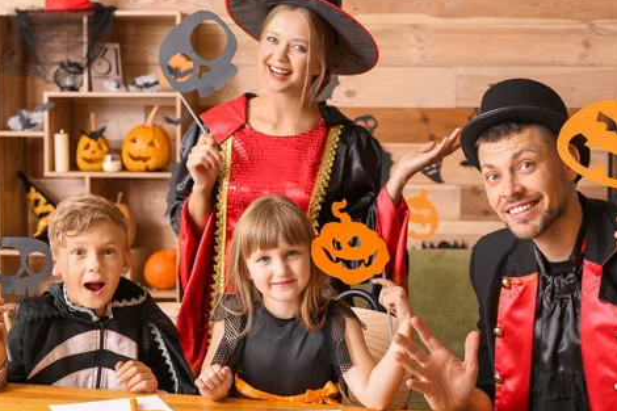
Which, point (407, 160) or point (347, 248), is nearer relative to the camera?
point (347, 248)

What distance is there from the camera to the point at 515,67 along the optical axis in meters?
4.07

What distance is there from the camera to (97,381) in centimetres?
204

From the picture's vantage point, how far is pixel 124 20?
419 cm

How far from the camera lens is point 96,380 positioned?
6.69 feet

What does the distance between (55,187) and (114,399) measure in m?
2.84

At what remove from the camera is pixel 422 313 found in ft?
11.8

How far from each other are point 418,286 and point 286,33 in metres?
1.69

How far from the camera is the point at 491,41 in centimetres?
406

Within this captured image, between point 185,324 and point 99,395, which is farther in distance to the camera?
point 185,324

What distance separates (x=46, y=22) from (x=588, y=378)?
311 cm

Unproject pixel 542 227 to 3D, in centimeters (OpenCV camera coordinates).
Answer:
(49, 5, 178)

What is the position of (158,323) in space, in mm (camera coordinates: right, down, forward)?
(-372, 293, 2133)

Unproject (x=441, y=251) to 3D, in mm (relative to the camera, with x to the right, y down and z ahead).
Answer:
(585, 202, 3751)

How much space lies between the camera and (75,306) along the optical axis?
6.78 ft

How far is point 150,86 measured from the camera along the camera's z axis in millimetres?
4080

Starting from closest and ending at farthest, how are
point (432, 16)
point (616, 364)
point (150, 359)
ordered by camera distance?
point (616, 364) → point (150, 359) → point (432, 16)

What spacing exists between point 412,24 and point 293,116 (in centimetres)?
187

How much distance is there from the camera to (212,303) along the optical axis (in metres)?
2.41

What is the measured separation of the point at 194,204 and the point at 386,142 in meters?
1.94

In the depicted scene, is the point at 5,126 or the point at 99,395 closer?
the point at 99,395

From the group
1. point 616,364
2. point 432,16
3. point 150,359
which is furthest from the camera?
point 432,16

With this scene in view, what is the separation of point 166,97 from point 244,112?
1671mm
